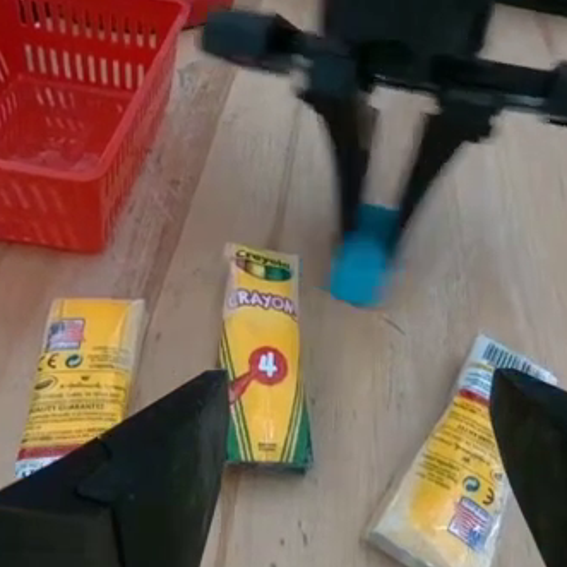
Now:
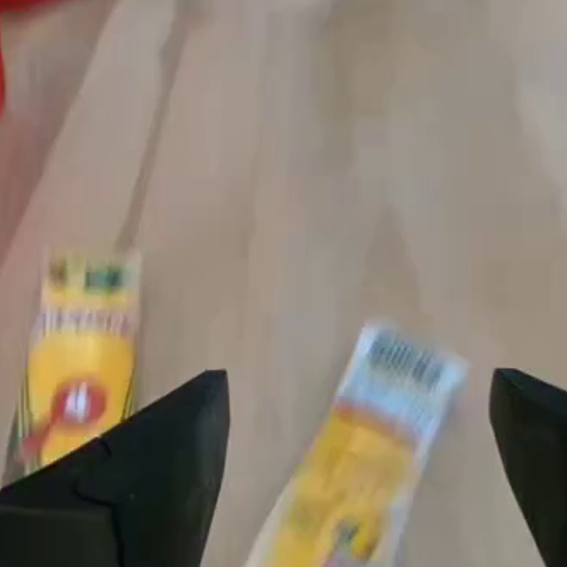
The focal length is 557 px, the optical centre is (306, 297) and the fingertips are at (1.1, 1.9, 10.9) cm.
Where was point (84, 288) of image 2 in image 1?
[265, 276]
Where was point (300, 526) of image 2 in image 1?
[435, 478]
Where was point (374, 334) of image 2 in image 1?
[487, 342]
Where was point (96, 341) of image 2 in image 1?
[276, 318]
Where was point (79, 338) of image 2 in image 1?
[264, 313]
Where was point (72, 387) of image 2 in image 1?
[262, 350]
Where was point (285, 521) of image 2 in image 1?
[422, 474]
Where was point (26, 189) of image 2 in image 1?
[189, 188]
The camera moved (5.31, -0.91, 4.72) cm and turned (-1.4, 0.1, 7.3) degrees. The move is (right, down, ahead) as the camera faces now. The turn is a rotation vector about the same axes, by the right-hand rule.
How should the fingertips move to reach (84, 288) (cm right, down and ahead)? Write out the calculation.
Same point in image 1: (265, 276)
Lens distortion: small
With the camera's turn undone = (265, 276) rotated by (1.4, -0.1, -7.3) degrees = (261, 268)
Shift in x = 261 - 84 = 177 px
Pixels from centre = 261 - 306 = -45 px
Depth = (focal length × move right - pixels from centre × move ahead) / shift = (557 × 5.31 - (-45) × 4.72) / 177 = (2957.67 - (-212.4)) / 177 = 3170.07 / 177 = 17.9 cm
Right of the camera = (x - centre x) × depth / focal length = (84 - 306) × 17.9 / 557 = -7.1 cm
Down from the camera = (y - centre y) × depth / focal length = (288 - 297) × 17.9 / 557 = -0.3 cm
Offset = (right, down, depth) - fingertips = (-7.1, -0.3, 17.9) - (1.1, 1.9, 10.9) = (-8.2, -2.2, 7.0) cm
If I closed now, would that point be between the fingertips? no
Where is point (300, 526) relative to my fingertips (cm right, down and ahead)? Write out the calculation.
Same point in image 1: (435, 478)
Lens distortion: small
With the camera's turn undone = (435, 478) rotated by (1.4, -0.1, -7.3) degrees = (454, 445)
Shift in x = 454 - 300 = 154 px
Pixels from centre = 454 - 306 = 148 px
Depth = (focal length × move right - pixels from centre × move ahead) / shift = (557 × 5.31 - 148 × 4.72) / 154 = (2957.67 - 698.56) / 154 = 2259.11 / 154 = 14.7 cm
Right of the camera = (x - centre x) × depth / focal length = (300 - 306) × 14.7 / 557 = -0.2 cm
Down from the camera = (y - centre y) × depth / focal length = (526 - 297) × 14.7 / 557 = 6.0 cm
Offset = (right, down, depth) - fingertips = (-0.2, 6.0, 14.7) - (1.1, 1.9, 10.9) = (-1.3, 4.1, 3.8) cm
If I closed now, would that point be between the fingertips? no
